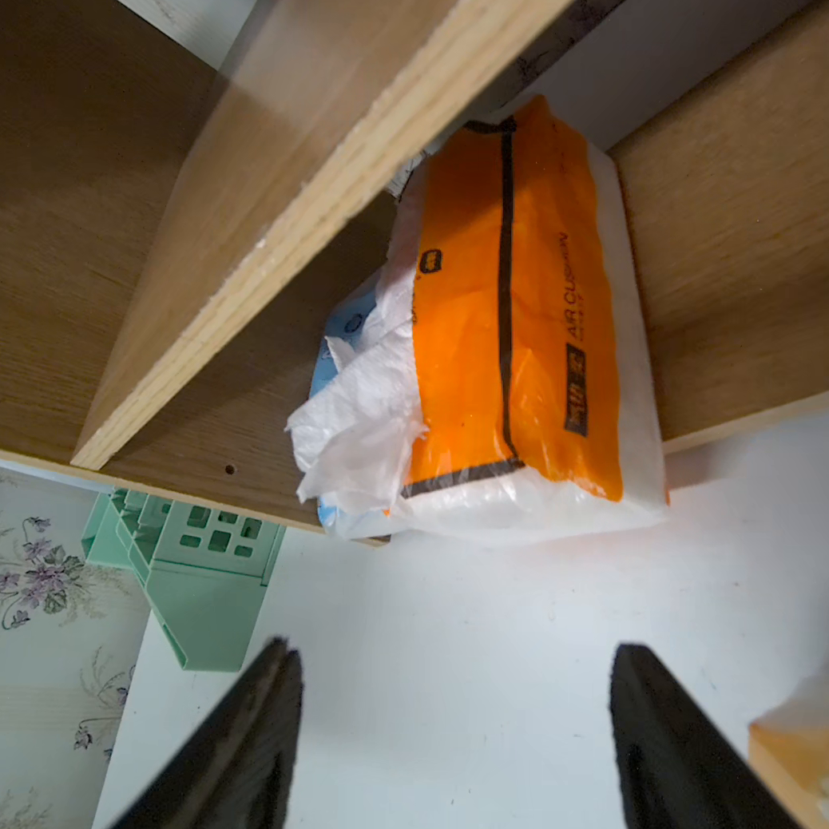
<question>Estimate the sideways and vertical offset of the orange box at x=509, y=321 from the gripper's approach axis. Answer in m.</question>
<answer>right: 0.019, up: 0.028</answer>
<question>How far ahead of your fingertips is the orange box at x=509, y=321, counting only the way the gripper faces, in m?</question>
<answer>0.086</answer>
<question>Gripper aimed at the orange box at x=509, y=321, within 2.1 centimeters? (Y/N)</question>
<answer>N</answer>
